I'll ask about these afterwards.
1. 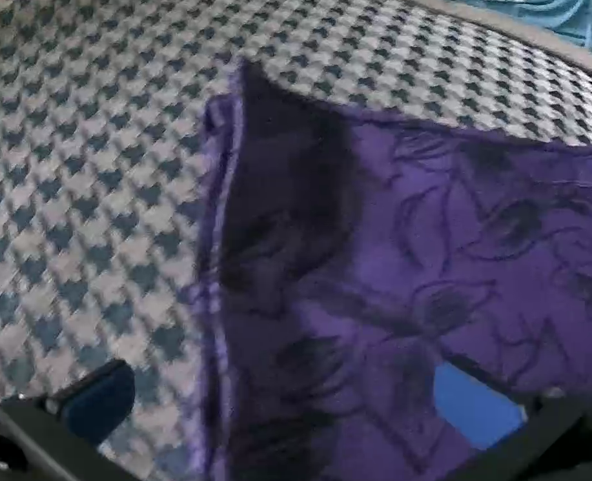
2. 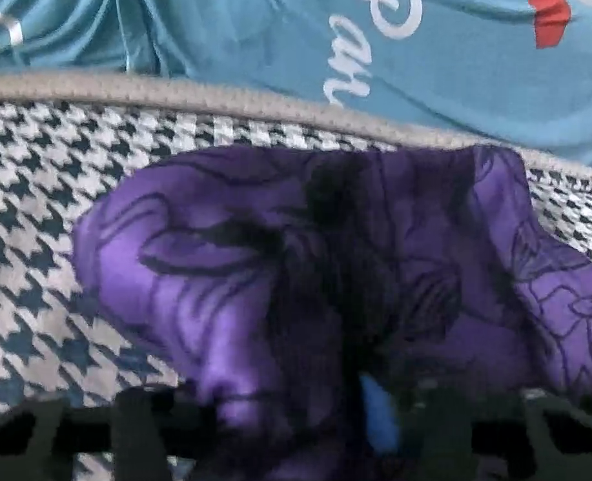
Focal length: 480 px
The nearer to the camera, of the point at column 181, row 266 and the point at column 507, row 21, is the point at column 181, row 266.
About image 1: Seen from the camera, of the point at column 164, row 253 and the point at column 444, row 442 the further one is the point at column 164, row 253.
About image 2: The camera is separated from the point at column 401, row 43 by 342 mm.
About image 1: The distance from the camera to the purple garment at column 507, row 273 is 219 mm.
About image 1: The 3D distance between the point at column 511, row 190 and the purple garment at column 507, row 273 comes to 54 mm.
